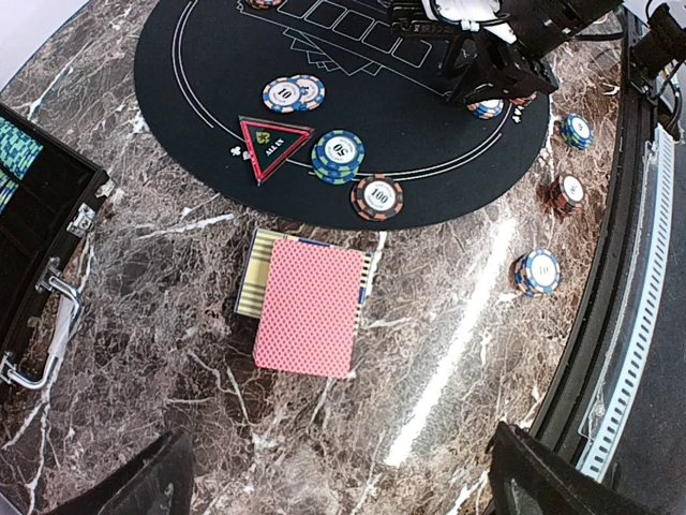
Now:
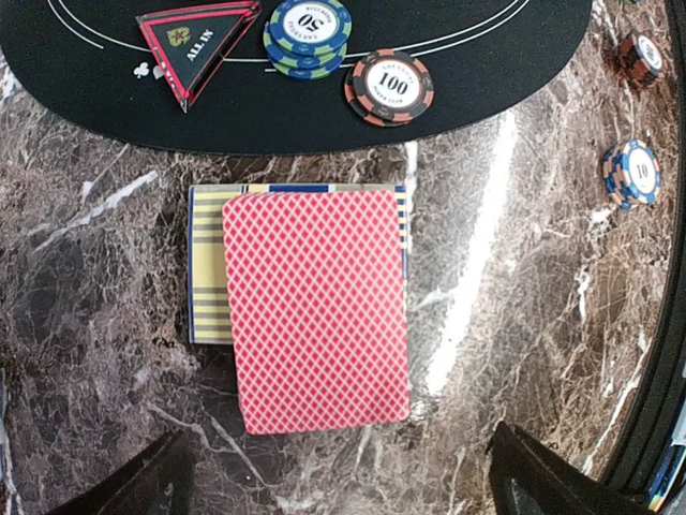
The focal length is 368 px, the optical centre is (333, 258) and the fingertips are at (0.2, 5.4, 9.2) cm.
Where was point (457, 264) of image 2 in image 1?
[397, 307]
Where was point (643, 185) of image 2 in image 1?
[542, 280]
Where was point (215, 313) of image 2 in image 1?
[253, 299]
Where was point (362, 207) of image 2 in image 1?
[345, 259]
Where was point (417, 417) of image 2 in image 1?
[355, 398]
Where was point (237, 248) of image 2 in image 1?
[276, 265]
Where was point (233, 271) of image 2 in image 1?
[269, 279]
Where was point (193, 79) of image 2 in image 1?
[267, 167]
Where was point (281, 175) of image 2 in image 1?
[305, 235]
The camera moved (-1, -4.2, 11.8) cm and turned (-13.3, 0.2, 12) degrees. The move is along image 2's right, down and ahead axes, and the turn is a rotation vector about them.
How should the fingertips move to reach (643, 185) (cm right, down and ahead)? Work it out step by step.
Match in image 1: (542, 280)
Lens distortion: too large to triangulate
Depth by eye ≈ 16.3 cm
Right of the camera ≈ 18.6 cm
Down from the camera ≈ -4.4 cm
From the fingertips = (right, down, depth) - fingertips = (18.6, -4.4, 16.3) - (0.2, 5.4, 9.2) = (18.4, -9.8, 7.1) cm
Would closing now pinch that exact spot? no
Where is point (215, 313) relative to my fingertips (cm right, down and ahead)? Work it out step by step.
Match in image 1: (253, 299)
Lens distortion: small
Corrected for the turn = (253, 299) rotated by (13.3, -0.2, -12) degrees = (253, 230)
Parallax in y = 230 - 313 = -83 px
Pixels from centre = 230 - 258 = -28 px
Depth = (focal length × move down - pixels from centre × move ahead) / parallax = (368 × (-4.2) - (-28) × 11.8) / (-83) = (-1545.6 - (-330.4)) / (-83) = -1215.2 / (-83) = 14.6 cm
Right of the camera ≈ -4.9 cm
Down from the camera ≈ 2.3 cm
From the fingertips = (right, down, depth) - fingertips = (-4.9, 2.3, 14.6) - (0.2, 5.4, 9.2) = (-5.1, -3.1, 5.4) cm
Would closing now pinch that exact spot? no
